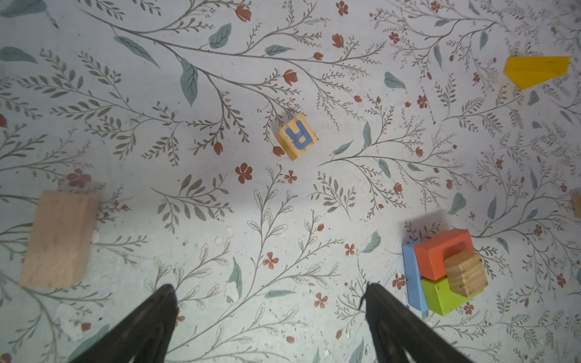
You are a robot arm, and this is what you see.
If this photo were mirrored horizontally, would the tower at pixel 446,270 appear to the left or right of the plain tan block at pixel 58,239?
Left

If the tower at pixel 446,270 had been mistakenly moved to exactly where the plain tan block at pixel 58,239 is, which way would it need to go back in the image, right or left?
Right

